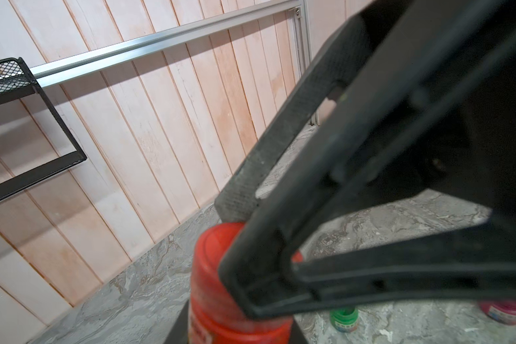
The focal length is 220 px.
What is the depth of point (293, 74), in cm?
73.7
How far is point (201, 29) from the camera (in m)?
0.49
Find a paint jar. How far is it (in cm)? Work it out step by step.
Location: (344, 318)
Endpoints: (331, 322), (357, 318)
Span in the image = √((357 − 331)² + (322 − 318)²) = 26 px
True span ≈ 3.2 cm
Depth = focal length × true span / span in the image = 220 × 3.2 / 26 = 27.1 cm
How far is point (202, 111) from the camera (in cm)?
56.2
